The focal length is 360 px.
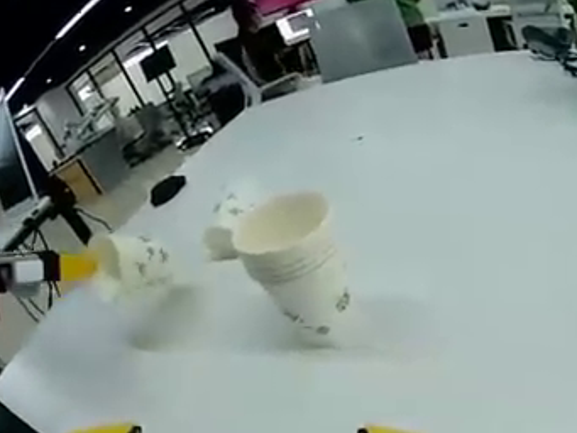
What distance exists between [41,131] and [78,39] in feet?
5.343

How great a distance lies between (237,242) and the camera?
0.244 m

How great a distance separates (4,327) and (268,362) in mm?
2883

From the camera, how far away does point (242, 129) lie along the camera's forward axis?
1004 millimetres

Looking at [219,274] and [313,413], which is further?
[219,274]

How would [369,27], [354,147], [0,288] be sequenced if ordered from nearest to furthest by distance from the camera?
1. [0,288]
2. [354,147]
3. [369,27]

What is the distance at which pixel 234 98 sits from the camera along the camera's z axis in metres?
3.929

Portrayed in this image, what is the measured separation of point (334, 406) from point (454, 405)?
86mm

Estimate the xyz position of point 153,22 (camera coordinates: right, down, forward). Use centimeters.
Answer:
(-188.5, -293.7, 443.9)

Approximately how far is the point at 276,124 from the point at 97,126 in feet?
16.182

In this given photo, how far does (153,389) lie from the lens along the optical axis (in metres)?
0.292

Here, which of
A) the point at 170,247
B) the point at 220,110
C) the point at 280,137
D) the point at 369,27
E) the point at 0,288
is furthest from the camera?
the point at 220,110

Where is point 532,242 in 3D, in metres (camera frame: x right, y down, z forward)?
(0.231, 0.017, 0.278)

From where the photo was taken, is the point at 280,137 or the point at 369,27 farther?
the point at 369,27

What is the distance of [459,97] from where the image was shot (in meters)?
0.647

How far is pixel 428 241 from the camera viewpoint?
0.338 meters

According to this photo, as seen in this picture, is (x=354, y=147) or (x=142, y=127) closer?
(x=354, y=147)

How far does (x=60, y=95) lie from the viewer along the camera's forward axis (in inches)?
182.42

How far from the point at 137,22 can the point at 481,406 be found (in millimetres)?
5696

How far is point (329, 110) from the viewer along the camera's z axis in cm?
84.8

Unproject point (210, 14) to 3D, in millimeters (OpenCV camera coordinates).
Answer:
(-1006, -2912, 4397)

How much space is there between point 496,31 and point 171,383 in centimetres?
304.0

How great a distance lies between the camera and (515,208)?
324 millimetres
